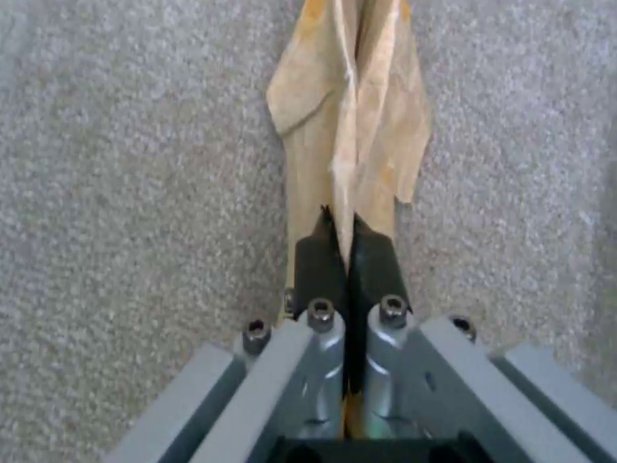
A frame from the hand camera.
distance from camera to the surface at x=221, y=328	13.6cm
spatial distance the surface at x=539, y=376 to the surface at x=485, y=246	10.2cm
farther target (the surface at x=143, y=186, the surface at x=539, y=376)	the surface at x=143, y=186
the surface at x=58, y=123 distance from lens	13.0cm
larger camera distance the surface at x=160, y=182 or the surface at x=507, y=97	the surface at x=507, y=97
